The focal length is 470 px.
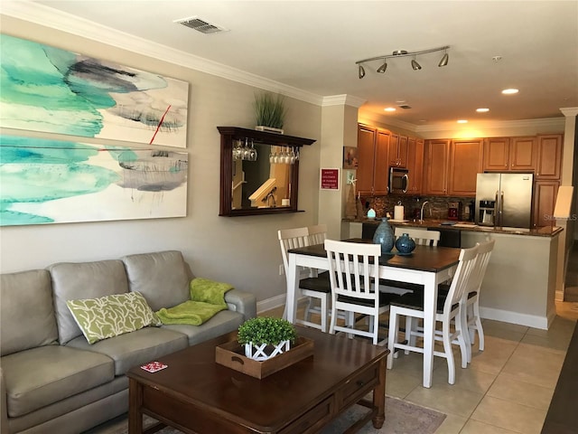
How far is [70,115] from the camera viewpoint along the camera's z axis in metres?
3.19

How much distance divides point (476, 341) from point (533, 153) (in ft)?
12.7

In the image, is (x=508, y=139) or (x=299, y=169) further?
(x=508, y=139)

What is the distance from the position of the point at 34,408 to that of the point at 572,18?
3.75 metres

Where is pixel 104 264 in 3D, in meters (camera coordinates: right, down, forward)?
(-1.31, 0.34, 3.30)

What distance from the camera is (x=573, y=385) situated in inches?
72.9

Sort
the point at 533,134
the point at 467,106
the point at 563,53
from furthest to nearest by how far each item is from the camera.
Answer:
1. the point at 533,134
2. the point at 467,106
3. the point at 563,53

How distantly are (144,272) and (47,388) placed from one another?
1318 mm

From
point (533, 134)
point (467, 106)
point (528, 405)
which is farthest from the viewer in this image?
point (533, 134)

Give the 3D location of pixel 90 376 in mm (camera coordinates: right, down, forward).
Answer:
(-1058, 851, 2486)

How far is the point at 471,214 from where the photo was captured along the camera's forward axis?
26.1 feet

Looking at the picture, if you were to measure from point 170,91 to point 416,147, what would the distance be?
5.00m

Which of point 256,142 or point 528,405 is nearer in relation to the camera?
point 528,405

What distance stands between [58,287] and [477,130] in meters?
6.89

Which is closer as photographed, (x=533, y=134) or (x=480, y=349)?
(x=480, y=349)

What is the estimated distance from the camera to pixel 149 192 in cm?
376

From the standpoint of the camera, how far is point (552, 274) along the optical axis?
4848 millimetres

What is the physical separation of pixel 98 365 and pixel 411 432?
5.92 ft

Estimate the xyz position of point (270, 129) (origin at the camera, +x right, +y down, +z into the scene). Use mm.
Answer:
(-192, -902, 4820)

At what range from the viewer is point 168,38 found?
11.7ft

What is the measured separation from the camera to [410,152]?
299 inches

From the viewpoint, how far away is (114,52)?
3.48 m

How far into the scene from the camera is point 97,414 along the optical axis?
2.56 metres
